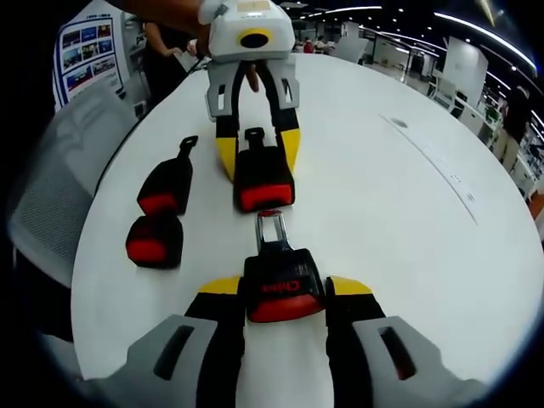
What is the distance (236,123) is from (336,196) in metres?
0.13

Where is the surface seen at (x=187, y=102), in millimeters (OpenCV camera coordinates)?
(-255, -275, 405)

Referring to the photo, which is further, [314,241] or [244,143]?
[244,143]

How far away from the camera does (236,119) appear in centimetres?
16.8

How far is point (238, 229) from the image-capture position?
0.15 metres

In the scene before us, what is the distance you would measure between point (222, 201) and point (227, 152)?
49 millimetres

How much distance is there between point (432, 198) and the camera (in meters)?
0.17

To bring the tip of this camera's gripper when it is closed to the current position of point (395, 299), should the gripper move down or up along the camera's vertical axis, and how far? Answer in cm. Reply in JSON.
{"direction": "down", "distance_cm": 1.9}

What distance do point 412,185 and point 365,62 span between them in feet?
21.40

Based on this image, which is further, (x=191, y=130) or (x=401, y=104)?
(x=401, y=104)

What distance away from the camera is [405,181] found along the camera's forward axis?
191 millimetres

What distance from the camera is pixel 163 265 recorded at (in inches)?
4.61

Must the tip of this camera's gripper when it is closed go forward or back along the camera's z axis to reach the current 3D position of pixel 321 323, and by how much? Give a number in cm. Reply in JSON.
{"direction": "back", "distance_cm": 2.3}

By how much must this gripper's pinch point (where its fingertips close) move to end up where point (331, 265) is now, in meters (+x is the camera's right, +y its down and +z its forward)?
(0.038, -0.010, 0.006)

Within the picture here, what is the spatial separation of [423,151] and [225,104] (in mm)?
330

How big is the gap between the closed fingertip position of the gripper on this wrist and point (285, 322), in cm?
3.1

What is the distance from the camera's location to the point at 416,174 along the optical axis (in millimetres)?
200

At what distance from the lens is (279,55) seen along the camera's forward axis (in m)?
0.14

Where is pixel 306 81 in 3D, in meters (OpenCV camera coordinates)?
(0.091, -0.381, 0.480)

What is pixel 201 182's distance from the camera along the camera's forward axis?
0.637ft

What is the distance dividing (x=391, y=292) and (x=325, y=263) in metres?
0.06

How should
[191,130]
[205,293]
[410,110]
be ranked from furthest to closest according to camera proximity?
[410,110], [191,130], [205,293]

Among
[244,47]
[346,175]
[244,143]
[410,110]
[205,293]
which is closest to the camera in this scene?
[205,293]

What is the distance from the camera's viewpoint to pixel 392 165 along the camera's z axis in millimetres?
210

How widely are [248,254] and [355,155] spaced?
0.18 meters

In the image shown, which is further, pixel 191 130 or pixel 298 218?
pixel 191 130

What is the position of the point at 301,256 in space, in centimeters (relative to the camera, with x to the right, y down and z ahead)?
(1.6, 3.8, 11.8)
